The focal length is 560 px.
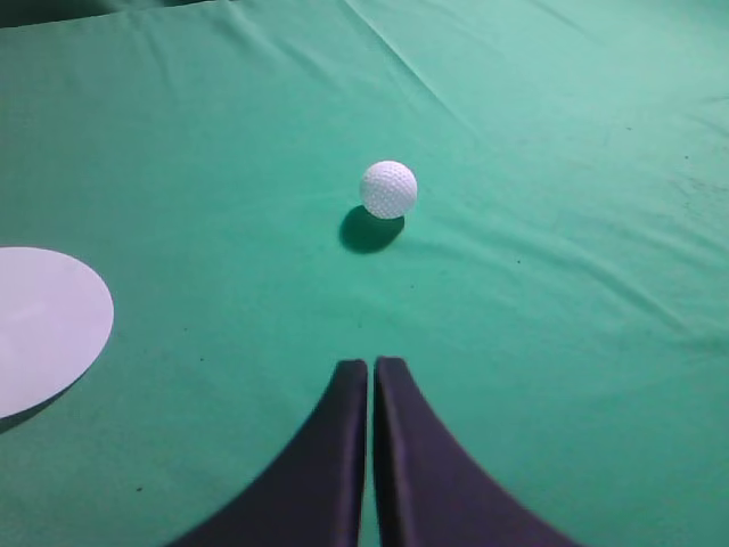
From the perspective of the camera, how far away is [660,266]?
0.378 metres

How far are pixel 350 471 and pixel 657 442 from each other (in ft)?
0.891

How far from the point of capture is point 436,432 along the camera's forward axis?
87 millimetres

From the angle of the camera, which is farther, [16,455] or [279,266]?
[279,266]

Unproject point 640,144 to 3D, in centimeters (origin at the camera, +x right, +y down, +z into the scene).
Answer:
(23.3, -9.3, 47.7)

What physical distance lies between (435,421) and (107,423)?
0.800ft

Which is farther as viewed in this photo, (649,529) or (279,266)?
(279,266)

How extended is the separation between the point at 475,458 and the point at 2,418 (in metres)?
0.236

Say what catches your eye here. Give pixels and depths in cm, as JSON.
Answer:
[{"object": "ball", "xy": [388, 187], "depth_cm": 36.8}, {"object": "bench", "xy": [548, 376], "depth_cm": 31.5}, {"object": "flat white plate", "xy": [44, 325], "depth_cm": 31.6}]

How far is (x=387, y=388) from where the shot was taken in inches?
4.00

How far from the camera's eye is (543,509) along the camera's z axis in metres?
0.265

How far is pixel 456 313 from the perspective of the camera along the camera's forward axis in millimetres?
342

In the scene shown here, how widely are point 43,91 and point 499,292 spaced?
0.420 metres

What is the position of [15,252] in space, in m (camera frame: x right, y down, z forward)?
(-0.215, -0.001, 0.348)

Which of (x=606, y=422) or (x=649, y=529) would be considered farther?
(x=606, y=422)

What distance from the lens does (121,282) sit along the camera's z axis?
347mm

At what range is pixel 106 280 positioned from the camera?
34.7 cm

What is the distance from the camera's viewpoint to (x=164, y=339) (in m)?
0.319
